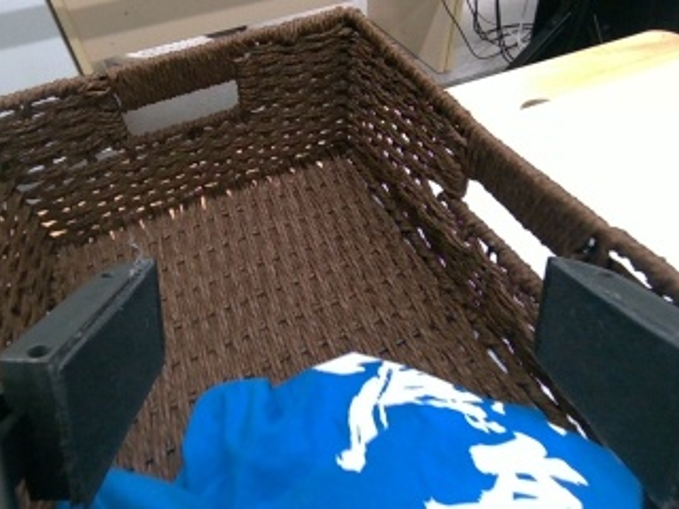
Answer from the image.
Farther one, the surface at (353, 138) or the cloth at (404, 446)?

surface at (353, 138)

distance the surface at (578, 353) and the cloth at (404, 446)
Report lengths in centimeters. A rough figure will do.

10

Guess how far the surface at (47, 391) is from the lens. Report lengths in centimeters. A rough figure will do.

6

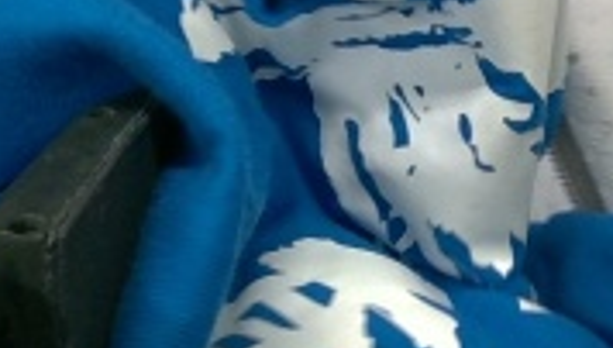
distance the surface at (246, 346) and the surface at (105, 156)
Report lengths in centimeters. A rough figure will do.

3

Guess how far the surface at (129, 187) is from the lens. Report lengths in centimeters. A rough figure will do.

8

